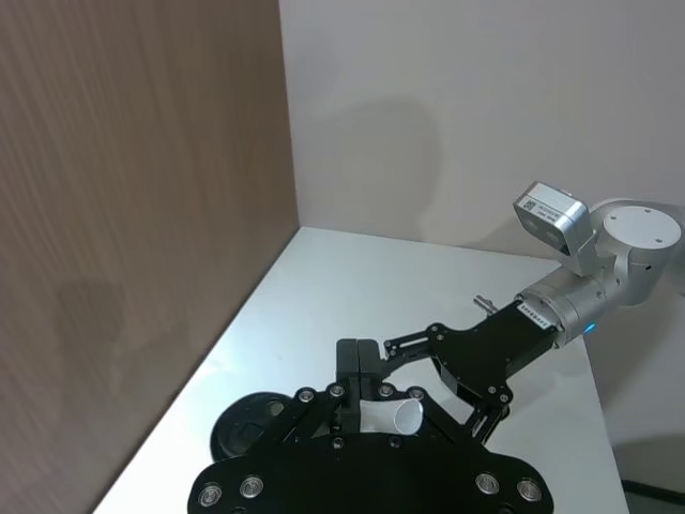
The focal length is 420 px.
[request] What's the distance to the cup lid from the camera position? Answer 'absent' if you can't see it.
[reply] 0.370 m
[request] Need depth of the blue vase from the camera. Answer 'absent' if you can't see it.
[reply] absent
